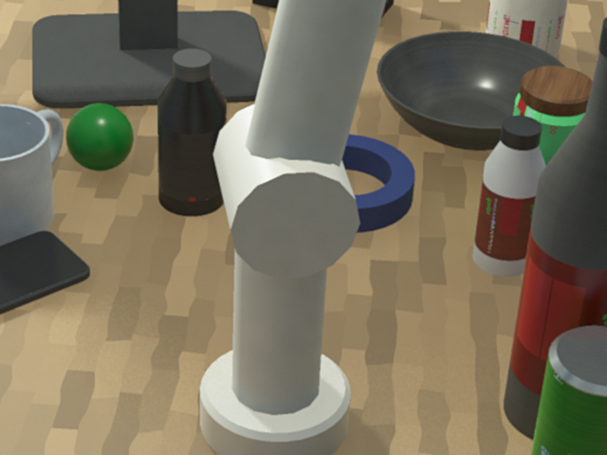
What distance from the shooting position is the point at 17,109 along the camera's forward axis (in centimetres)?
122.0

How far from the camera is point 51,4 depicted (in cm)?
154.5

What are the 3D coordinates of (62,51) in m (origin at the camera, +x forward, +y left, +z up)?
(1.443, 0.228, 0.166)

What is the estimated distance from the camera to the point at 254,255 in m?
0.907

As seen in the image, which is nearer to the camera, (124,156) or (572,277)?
(572,277)

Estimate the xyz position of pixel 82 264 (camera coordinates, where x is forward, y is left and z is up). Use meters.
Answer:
(1.170, 0.170, -0.029)

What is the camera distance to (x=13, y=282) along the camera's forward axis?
3.769 feet

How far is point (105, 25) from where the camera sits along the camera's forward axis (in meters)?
1.491

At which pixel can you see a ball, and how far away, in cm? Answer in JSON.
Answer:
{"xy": [100, 136], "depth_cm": 125.7}

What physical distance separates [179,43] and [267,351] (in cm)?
56.8

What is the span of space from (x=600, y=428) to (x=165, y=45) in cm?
68.7

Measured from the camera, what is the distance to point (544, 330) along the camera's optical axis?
0.991 meters

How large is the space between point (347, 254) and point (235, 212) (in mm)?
334

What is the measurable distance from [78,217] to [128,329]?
0.152 metres

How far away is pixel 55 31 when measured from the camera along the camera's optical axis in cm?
147.6

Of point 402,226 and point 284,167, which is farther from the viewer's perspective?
point 402,226

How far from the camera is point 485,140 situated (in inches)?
51.19

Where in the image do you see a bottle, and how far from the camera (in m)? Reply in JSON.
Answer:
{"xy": [190, 136], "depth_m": 1.201}

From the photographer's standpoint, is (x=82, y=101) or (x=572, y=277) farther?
(x=82, y=101)
